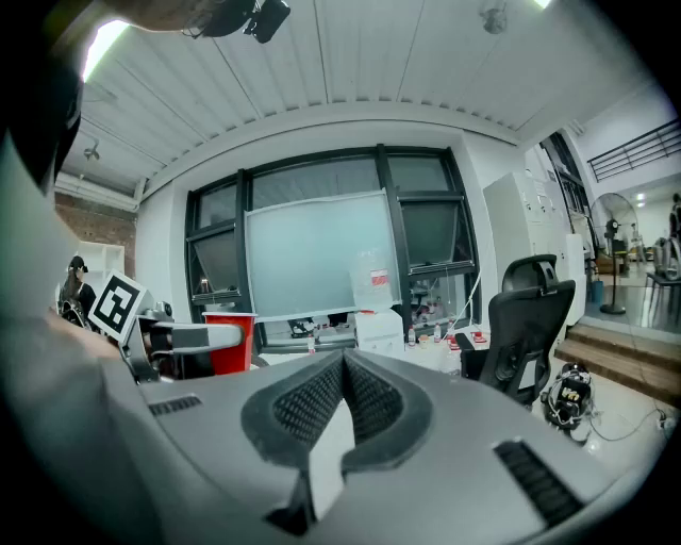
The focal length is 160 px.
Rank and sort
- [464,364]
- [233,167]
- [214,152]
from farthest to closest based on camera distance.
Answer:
1. [233,167]
2. [214,152]
3. [464,364]

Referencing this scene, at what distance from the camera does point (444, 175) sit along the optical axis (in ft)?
5.590

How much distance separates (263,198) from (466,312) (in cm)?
292.0

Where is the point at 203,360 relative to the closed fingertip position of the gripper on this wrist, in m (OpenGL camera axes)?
(-0.187, -0.071, -0.059)

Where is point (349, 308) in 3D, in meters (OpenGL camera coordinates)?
(0.074, -0.391, -1.687)

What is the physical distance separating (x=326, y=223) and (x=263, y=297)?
1105 mm

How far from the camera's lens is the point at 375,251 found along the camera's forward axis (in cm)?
104.1

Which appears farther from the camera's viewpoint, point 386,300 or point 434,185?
point 434,185

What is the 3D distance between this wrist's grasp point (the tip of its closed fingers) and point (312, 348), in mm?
1658

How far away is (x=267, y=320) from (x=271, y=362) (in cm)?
47.3

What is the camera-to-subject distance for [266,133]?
1.293 m

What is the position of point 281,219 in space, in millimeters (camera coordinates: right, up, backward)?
(-695, 589, -1714)

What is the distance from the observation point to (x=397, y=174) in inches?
67.66

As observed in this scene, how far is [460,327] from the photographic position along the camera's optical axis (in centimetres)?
161.5

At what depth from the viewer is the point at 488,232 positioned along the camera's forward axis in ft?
4.237

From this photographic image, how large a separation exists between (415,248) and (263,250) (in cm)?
174.7

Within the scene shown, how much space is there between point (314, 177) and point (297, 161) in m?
0.303

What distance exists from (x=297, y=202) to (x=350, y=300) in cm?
124.4

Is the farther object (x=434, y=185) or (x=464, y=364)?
(x=434, y=185)

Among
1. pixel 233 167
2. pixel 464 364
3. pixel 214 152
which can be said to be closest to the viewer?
pixel 464 364

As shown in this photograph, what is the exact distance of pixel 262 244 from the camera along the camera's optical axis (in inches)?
67.84

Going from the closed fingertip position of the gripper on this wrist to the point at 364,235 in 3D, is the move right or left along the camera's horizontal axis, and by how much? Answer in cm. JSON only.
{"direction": "right", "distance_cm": 24.0}

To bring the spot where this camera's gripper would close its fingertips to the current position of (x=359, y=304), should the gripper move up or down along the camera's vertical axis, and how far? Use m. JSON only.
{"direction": "down", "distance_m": 0.188}

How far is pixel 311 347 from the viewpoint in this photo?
61.16 inches

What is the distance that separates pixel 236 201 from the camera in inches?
64.41

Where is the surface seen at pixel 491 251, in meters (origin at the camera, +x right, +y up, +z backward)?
(1.518, 0.203, -1.292)
